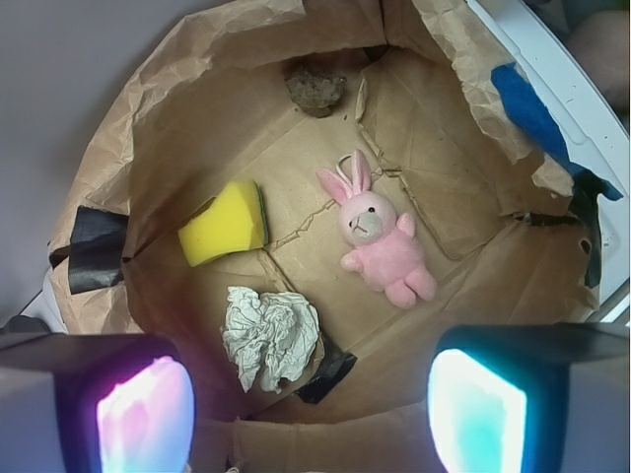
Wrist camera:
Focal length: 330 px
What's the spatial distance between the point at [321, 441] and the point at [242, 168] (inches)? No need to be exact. 7 inches
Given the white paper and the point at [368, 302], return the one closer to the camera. the white paper
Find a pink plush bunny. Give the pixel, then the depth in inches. [380, 241], 8 inches
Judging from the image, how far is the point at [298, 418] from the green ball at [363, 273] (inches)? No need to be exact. not visible
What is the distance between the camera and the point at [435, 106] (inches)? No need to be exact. 9 inches
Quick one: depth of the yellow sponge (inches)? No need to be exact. 8 inches
